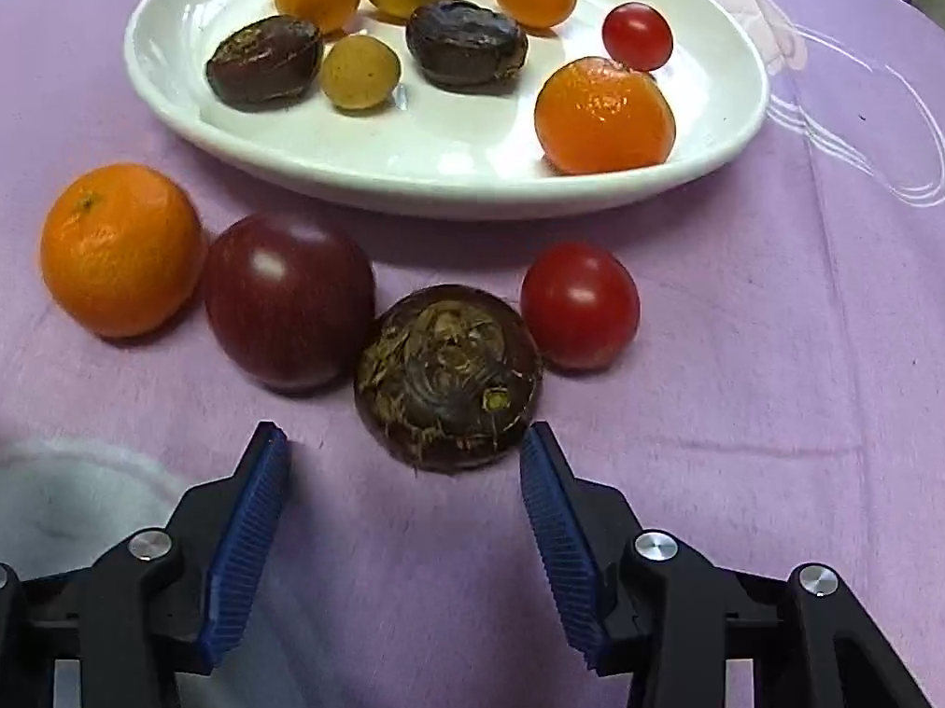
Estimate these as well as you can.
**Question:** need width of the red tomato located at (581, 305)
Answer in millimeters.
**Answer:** Somewhere near 28 mm.

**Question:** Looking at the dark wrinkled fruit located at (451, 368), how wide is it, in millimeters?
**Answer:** It's about 39 mm across.

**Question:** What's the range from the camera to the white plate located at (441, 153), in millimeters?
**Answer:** Roughly 181 mm from the viewpoint.

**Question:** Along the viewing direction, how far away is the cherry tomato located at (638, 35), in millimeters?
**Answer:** 203 mm.

